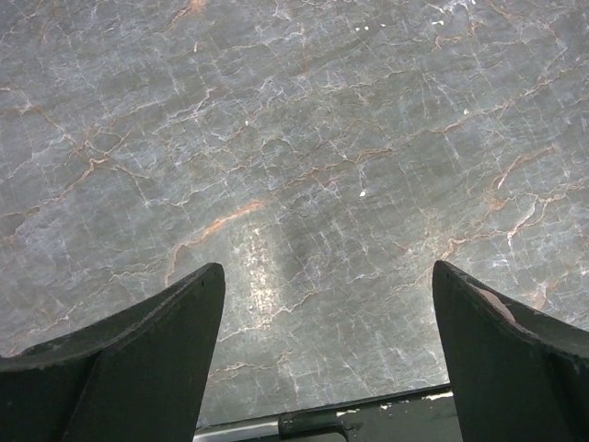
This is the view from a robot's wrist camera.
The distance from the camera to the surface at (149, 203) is 32.2 centimetres.
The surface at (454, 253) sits 30.6 centimetres from the camera.
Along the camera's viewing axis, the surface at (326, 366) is 31.1 centimetres out.
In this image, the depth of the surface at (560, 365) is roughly 6.2 centimetres.
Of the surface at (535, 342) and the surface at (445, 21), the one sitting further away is the surface at (445, 21).
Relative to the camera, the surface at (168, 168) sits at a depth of 32.1 centimetres.
